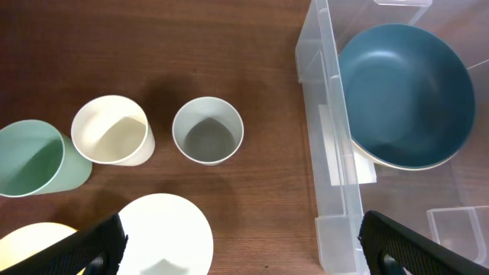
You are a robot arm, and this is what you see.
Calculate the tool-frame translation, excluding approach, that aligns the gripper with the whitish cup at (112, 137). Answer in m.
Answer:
It's 0.175 metres left and 0.071 metres down.
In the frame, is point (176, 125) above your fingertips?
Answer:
Yes.
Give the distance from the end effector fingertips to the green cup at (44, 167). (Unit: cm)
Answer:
My estimate: 33.2 centimetres.
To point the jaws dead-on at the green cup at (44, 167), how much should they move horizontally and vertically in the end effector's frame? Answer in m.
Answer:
Go 0.253 metres left and 0.098 metres down.
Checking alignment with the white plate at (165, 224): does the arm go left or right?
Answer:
I'm going with left.
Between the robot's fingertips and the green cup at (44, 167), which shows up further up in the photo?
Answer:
The green cup at (44, 167) is further up in the photo.
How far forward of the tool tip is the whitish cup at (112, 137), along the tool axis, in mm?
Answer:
222 millimetres ahead.
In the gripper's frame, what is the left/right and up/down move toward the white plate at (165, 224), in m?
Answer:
It's 0.100 metres left and 0.162 metres down.
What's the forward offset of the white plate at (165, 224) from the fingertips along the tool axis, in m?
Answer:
It's 0.160 metres.
